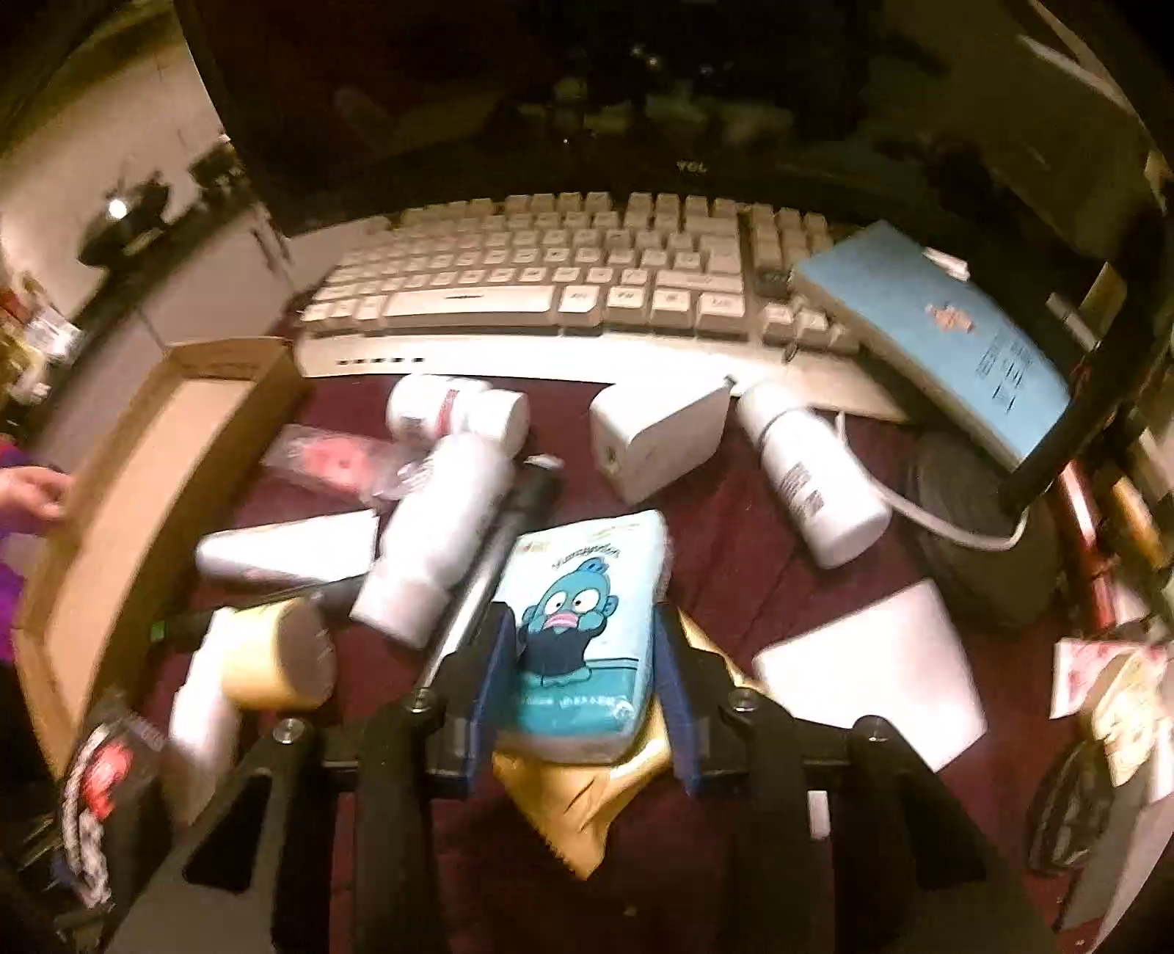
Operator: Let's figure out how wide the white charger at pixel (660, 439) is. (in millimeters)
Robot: 59
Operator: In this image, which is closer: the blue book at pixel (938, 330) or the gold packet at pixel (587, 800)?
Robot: gold packet
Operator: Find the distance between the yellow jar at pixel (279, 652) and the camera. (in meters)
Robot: 0.118
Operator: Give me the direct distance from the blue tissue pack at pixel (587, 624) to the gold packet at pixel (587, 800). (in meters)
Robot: 0.049
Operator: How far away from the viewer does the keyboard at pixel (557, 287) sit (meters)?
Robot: 0.225
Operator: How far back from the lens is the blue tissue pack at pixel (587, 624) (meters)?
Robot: 0.115
